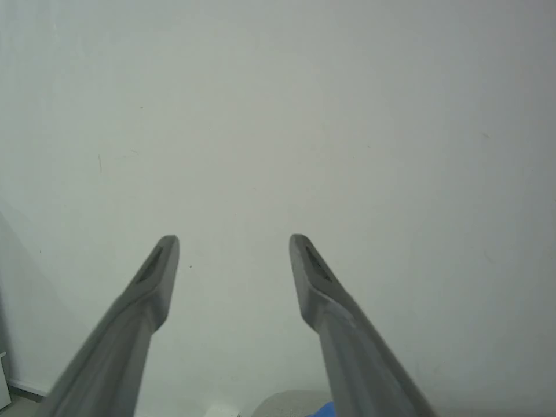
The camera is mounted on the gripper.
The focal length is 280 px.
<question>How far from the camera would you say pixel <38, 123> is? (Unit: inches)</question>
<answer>31.4 in from the camera.</answer>
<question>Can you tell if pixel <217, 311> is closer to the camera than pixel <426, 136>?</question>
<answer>No.</answer>
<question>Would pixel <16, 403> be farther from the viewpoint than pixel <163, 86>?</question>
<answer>Yes.</answer>
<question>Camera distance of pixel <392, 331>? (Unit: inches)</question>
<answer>That's 24.2 in.</answer>
